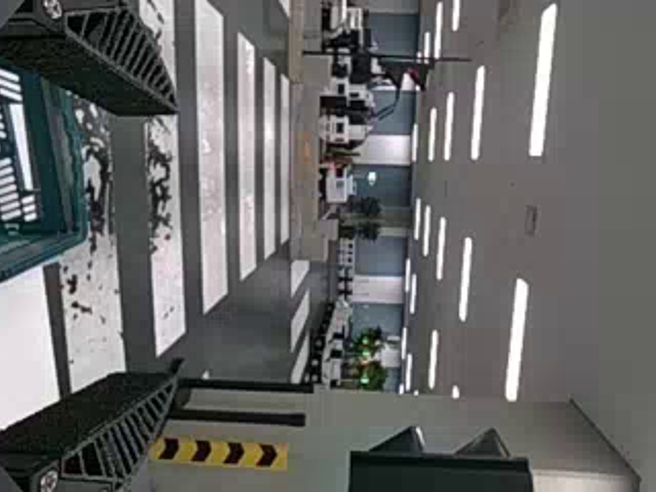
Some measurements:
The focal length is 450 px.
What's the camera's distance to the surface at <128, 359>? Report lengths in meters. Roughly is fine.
2.3 m
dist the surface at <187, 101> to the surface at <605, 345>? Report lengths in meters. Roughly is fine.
3.1 m
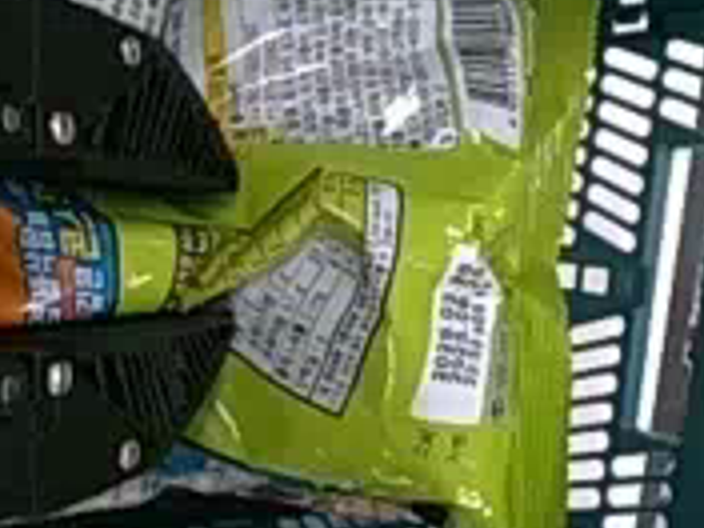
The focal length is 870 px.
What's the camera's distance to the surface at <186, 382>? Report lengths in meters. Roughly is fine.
0.2 m
